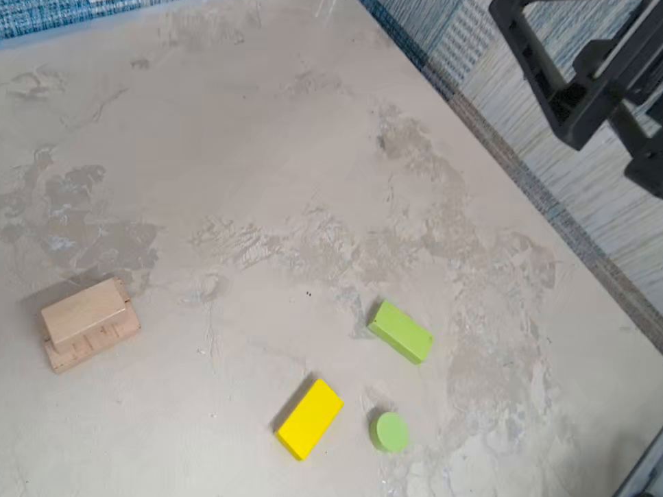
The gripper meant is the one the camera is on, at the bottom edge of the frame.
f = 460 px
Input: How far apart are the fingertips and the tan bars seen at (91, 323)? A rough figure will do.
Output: My estimate: 0.30 m.
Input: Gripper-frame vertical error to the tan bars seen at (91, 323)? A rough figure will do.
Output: The gripper should go 0.14 m down.
